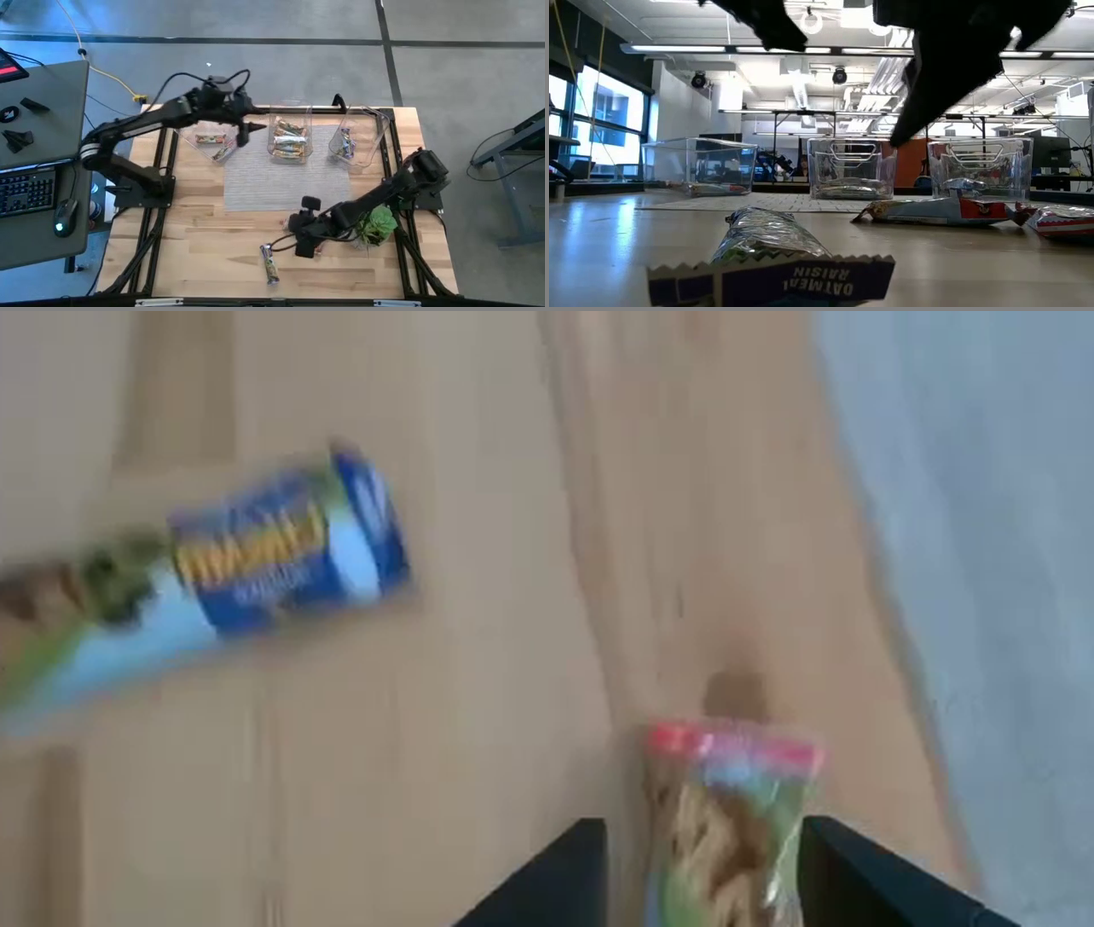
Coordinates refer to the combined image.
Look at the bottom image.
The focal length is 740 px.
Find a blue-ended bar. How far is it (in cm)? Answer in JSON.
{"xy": [168, 579], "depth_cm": 17.1}
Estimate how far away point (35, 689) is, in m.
0.165
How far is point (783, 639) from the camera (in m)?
0.197
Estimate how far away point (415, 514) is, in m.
0.198
